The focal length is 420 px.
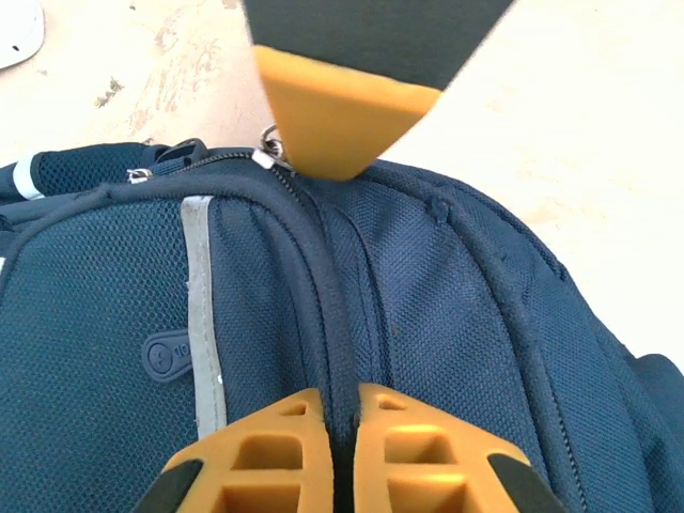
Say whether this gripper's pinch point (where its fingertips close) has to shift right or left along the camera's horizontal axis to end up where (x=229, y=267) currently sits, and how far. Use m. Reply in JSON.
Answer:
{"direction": "left", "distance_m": 0.029}

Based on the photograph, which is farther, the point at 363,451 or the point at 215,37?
the point at 215,37

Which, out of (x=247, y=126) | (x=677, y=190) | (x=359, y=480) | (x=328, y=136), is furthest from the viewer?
(x=247, y=126)

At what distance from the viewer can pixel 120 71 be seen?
1.184ft

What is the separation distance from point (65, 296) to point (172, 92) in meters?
0.270

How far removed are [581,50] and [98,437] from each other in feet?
1.017

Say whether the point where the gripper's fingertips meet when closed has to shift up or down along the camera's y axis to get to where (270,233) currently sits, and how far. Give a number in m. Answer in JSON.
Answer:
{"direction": "up", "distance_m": 0.040}

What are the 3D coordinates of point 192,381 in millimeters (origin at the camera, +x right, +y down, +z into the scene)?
(-36, 31, 103)

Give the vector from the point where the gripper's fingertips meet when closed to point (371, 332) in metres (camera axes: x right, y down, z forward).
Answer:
(0.006, -0.017, 0.005)

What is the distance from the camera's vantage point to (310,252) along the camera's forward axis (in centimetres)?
9.0

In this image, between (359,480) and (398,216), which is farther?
(398,216)

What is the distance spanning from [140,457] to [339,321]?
2.53 inches

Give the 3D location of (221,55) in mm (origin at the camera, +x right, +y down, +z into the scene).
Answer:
(-94, -162, 336)

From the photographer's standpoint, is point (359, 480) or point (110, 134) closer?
point (359, 480)

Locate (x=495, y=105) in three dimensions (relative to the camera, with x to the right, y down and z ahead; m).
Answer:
(0.096, -0.092, 0.255)

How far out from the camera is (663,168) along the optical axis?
219 mm

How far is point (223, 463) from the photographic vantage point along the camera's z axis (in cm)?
6.3

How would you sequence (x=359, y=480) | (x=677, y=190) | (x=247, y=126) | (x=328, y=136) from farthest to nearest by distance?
(x=247, y=126), (x=677, y=190), (x=328, y=136), (x=359, y=480)

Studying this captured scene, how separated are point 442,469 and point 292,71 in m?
0.066

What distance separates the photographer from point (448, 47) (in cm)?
6.5

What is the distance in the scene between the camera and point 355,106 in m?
0.073

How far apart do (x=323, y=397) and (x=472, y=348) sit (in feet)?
0.134

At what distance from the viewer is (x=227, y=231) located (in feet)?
0.346

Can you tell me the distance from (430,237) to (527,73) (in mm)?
206

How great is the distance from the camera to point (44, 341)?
112mm

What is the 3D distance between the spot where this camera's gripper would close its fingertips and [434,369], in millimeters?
23

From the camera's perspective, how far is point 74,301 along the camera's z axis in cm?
11.2
